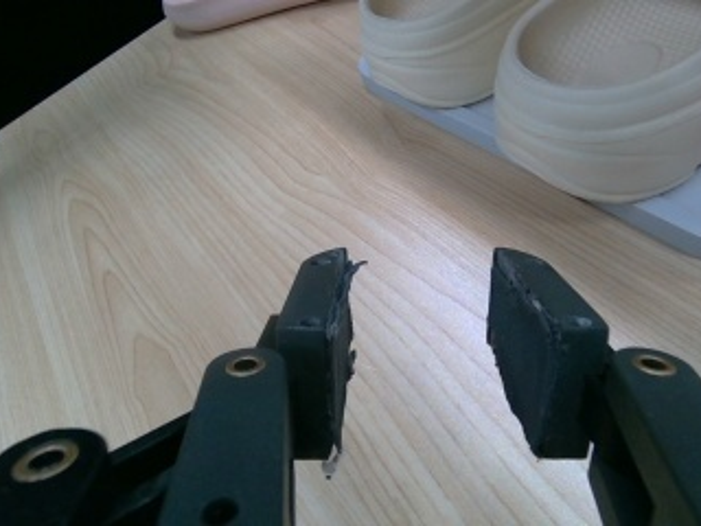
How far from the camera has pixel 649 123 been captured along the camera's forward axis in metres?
0.155

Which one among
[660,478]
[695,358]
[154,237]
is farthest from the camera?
[154,237]

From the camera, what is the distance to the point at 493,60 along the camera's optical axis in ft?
0.762

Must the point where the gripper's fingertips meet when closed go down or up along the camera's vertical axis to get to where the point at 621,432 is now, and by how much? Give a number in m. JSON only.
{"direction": "down", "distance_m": 0.017}

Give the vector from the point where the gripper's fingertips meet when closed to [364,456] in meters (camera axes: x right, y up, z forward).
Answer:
(-0.011, -0.067, 0.068)

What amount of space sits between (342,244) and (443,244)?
0.051 m

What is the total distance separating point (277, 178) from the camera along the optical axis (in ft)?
0.935

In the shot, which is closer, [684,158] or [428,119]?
[684,158]

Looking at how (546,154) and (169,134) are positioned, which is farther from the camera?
(169,134)

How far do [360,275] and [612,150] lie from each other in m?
0.118

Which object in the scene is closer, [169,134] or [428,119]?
[428,119]

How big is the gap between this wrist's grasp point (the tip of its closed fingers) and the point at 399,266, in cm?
11.0

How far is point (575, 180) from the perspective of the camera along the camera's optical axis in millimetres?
178

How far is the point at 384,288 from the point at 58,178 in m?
0.286

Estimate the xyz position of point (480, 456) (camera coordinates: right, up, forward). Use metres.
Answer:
(0.046, -0.069, 0.166)

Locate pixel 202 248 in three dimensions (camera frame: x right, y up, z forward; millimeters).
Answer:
(-82, 8, 273)

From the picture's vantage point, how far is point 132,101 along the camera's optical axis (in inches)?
15.55

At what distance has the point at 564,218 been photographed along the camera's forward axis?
0.675 feet

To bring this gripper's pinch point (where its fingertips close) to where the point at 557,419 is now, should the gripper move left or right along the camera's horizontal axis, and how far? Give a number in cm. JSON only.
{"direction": "right", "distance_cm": 1.7}

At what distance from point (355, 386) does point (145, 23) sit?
464 millimetres

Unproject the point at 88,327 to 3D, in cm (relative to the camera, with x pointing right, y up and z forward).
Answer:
(-14.2, -3.5, 26.9)

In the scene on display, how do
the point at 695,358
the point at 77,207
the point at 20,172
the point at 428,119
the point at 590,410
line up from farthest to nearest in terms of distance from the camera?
the point at 20,172
the point at 77,207
the point at 428,119
the point at 695,358
the point at 590,410

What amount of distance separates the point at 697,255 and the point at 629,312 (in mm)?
35

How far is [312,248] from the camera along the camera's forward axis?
0.246 m

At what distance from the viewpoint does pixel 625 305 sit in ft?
0.578

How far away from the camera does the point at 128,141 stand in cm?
36.4

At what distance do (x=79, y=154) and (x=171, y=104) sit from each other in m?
0.080
